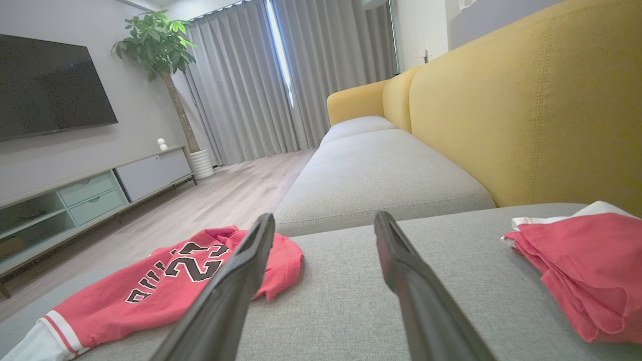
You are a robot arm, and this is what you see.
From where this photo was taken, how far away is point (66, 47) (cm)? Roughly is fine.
approx. 196 cm
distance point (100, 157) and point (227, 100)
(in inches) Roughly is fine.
approx. 73 in
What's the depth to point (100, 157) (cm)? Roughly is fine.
approx. 223 cm
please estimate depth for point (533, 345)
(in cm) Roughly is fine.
approx. 19 cm
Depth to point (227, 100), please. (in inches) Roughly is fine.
approx. 141 in
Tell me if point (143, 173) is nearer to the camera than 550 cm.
yes
